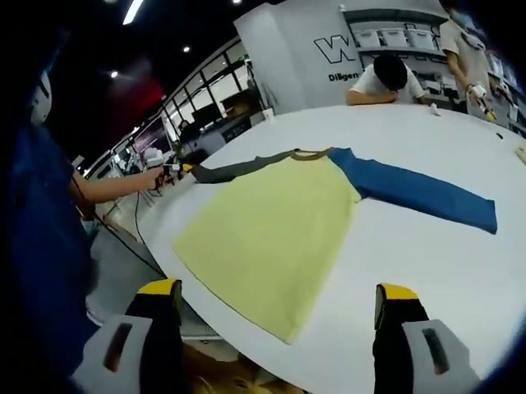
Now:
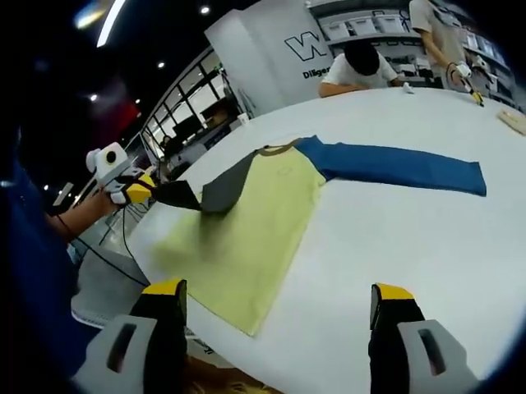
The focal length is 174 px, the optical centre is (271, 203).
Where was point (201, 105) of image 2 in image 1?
[222, 94]
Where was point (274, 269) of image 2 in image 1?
[311, 279]
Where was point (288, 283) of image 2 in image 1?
[325, 294]
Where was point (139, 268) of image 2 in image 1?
[152, 256]
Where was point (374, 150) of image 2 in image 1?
[405, 174]
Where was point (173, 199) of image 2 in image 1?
moved
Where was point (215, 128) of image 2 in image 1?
[235, 119]
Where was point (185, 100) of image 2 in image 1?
[206, 87]
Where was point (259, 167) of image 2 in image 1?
[291, 171]
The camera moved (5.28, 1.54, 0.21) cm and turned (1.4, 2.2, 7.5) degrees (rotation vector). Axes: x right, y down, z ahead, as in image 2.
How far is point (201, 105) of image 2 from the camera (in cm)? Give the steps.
Match in image 1: (222, 94)
Lens distortion: too large to triangulate
Estimated depth: about 365.5 cm
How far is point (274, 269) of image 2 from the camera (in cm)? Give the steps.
Match in image 1: (311, 279)
Lens distortion: too large to triangulate
Estimated depth: about 20.1 cm
